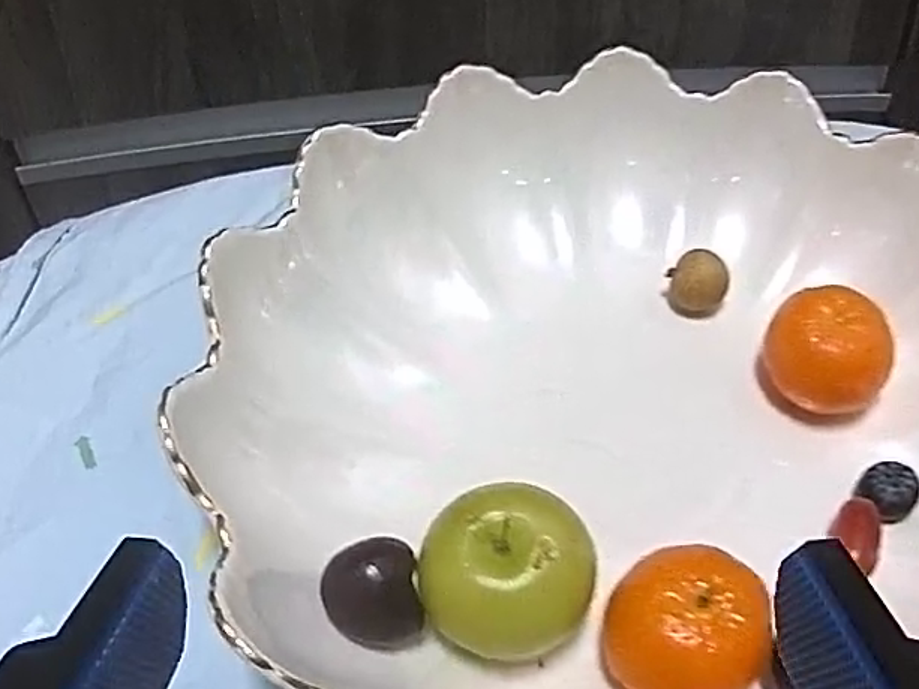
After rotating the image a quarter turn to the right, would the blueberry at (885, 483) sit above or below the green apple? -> below
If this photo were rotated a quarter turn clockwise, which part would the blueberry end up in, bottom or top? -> bottom
